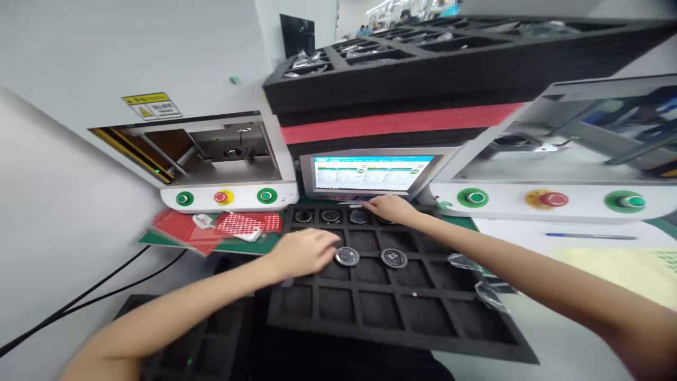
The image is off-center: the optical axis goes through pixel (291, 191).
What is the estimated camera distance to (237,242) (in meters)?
0.439

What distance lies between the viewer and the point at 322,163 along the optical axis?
0.366 meters

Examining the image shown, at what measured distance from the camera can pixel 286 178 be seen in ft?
1.436

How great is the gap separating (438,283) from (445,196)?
0.804ft

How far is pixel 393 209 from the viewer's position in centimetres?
34.1

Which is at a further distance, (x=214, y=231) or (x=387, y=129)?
(x=214, y=231)

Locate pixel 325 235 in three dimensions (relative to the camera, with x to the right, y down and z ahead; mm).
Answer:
(57, 97, 281)

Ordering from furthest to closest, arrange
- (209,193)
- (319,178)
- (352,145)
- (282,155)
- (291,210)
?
(209,193)
(291,210)
(319,178)
(282,155)
(352,145)

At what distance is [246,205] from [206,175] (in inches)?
7.81

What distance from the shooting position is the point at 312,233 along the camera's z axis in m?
0.276

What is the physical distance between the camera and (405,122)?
0.799 ft

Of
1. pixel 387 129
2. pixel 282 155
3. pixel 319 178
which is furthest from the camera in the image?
pixel 319 178

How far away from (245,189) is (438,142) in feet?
1.455

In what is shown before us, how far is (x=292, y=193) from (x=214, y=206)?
23.9 centimetres

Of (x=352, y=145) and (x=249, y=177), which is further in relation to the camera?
(x=249, y=177)

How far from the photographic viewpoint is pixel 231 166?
20.63 inches

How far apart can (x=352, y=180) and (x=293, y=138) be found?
0.657ft

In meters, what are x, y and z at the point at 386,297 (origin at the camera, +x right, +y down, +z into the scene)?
(0.166, 0.247, 0.297)

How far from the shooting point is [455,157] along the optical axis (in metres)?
0.318

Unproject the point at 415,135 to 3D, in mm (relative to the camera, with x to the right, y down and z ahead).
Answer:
(204, -122, 279)

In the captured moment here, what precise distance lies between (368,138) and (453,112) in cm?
10.7

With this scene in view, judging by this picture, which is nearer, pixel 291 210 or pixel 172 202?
pixel 291 210

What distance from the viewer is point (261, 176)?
51.2cm
